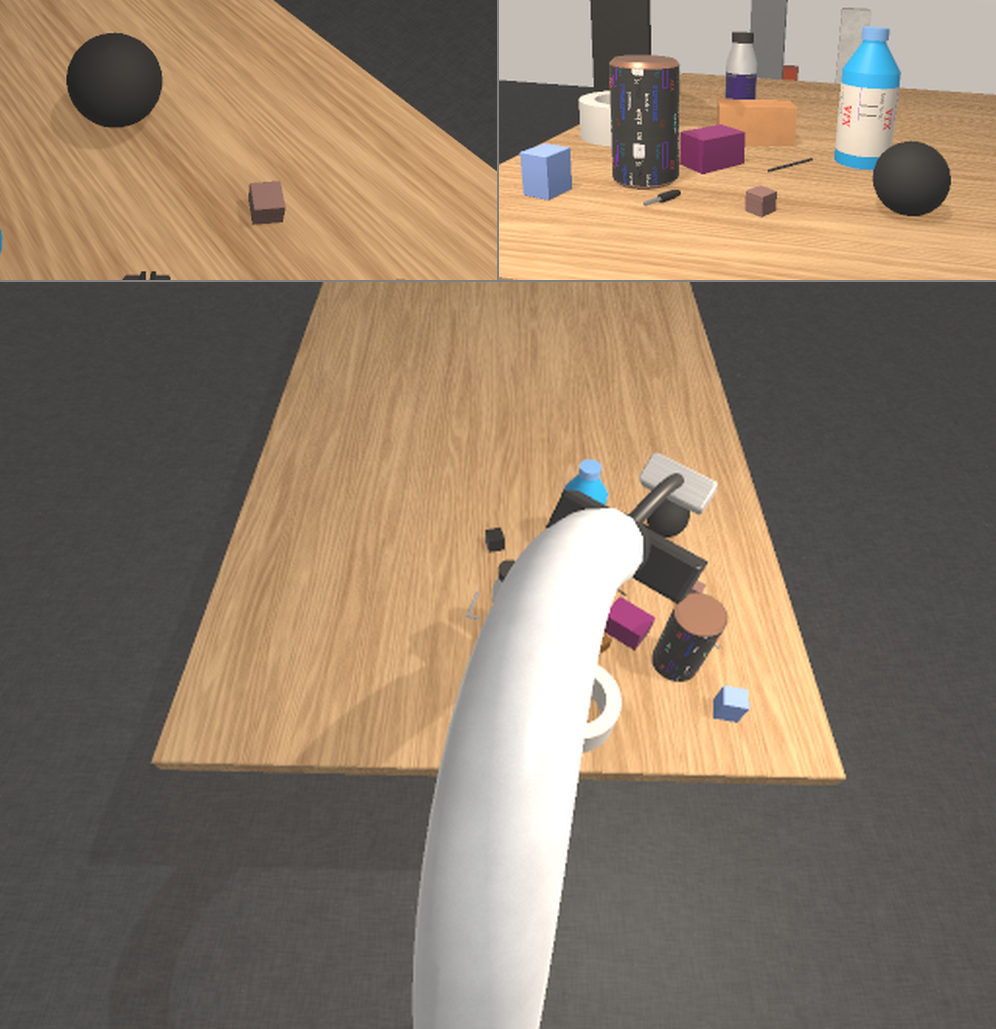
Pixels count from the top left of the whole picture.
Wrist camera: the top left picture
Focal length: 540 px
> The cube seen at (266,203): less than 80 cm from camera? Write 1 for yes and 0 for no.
1
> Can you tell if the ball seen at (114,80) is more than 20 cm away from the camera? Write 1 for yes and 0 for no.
1
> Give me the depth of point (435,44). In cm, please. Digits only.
171.7
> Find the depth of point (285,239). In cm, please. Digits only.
34.7
